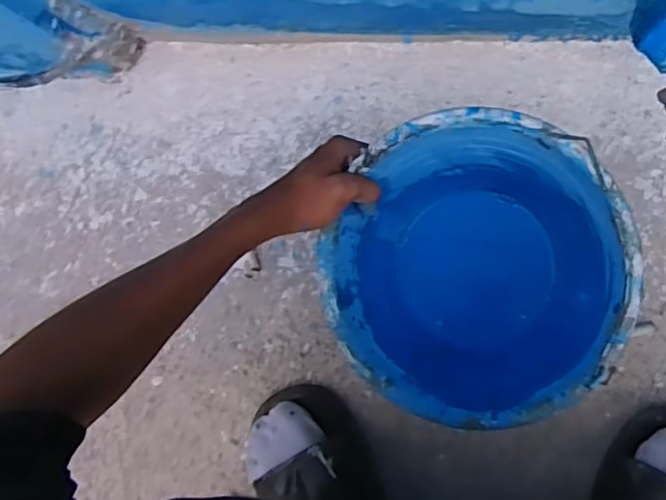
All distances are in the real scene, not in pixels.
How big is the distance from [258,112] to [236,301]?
0.683 ft

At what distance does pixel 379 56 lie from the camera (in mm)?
647

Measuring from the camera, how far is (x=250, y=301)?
68.2 cm

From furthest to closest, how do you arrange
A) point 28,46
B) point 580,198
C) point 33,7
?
point 28,46 > point 33,7 > point 580,198

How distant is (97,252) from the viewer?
724 millimetres

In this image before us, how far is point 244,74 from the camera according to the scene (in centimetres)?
67.9

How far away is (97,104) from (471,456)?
1.858ft

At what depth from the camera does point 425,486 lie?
63.4 cm

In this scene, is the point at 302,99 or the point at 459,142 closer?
the point at 459,142

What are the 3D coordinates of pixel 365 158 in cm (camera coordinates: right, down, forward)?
(2.6, -7.3, 48.4)

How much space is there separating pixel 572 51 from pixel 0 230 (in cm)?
67.4

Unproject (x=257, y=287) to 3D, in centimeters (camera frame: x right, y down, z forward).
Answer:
(-8.2, 4.1, 67.8)

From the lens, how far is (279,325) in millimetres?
675

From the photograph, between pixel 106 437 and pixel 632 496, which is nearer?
pixel 632 496

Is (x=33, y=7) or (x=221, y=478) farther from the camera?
(x=221, y=478)

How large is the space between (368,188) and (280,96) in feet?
0.764

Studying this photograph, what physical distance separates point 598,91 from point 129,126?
0.506 meters

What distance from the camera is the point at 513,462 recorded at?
618 mm

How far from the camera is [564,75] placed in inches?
23.71

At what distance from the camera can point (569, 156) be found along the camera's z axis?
18.05 inches

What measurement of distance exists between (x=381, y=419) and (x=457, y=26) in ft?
1.347

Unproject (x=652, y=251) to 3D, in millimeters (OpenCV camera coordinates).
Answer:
(323, 1, 583)

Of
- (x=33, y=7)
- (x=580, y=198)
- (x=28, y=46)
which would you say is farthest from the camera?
(x=28, y=46)
